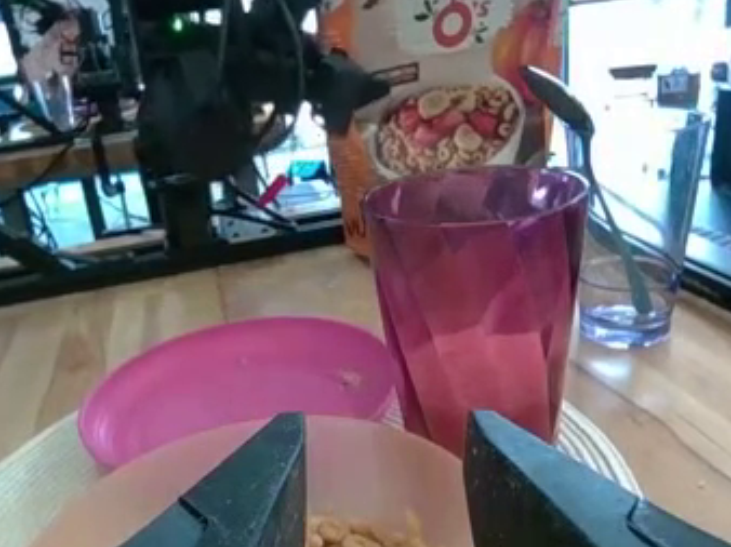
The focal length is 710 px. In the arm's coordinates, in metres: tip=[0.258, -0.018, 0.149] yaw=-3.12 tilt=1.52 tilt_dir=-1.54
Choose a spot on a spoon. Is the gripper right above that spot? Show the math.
Spoon: pixel (546, 85)
Where the gripper would land: below the image
Error right in the image ≈ 0.117 m
Error up in the image ≈ 0.350 m
Image right, in the arm's axes = (cos(yaw), sin(yaw)) = (cos(-3.12), sin(-3.12)) = (-1.000, -0.022)
Image up, in the arm's axes = (-sin(yaw), cos(yaw)) = (0.022, -1.000)
Move = error right * image right + error up * image up = 0.117 * (-1.000, -0.022) + 0.350 * (0.022, -1.000) = (-0.109, -0.353) m
Goal = tip + move = (0.258, -0.018) + (-0.109, -0.353) = (0.149, -0.371) m
Distance to move = sqrt((-0.109)^2 + (-0.353)^2) = 0.369 m
Lined up (within 0.02 m)? 0.369 >= 0.02, so no
